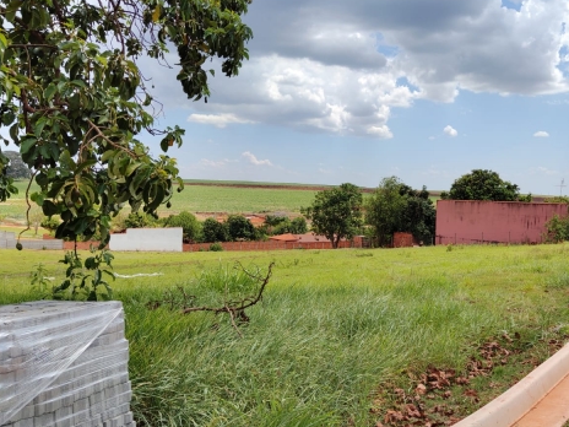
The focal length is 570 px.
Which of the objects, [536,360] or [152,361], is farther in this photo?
[536,360]

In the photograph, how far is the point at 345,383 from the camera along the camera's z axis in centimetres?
424

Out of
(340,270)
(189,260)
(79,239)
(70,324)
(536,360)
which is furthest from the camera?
(189,260)

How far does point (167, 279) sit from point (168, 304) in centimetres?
717

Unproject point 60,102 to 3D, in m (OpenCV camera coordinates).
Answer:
(-1.62, -0.80, 4.17)

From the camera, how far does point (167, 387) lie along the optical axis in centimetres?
354

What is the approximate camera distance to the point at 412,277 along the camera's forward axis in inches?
431

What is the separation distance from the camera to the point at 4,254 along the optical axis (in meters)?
22.0

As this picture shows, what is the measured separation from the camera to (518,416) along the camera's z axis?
4.20m

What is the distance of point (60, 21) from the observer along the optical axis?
5958 mm

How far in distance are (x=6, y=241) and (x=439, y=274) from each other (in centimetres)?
1803

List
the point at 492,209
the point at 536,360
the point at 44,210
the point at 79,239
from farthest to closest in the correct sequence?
1. the point at 492,209
2. the point at 536,360
3. the point at 79,239
4. the point at 44,210

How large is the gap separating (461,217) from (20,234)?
35.2 meters

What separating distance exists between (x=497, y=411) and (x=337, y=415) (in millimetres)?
1158

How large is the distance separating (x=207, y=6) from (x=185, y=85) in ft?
3.27

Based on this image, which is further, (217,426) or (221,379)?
(221,379)

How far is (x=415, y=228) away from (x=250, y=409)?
143ft

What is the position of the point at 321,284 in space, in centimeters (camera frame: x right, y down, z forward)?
(65, 122, 982)

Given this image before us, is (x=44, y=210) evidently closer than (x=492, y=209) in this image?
Yes

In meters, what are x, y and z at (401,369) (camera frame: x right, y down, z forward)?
(1.00, 1.33, 4.85)

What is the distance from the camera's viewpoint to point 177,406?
11.3 feet

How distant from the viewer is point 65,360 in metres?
2.80

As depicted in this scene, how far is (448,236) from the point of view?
38089 millimetres
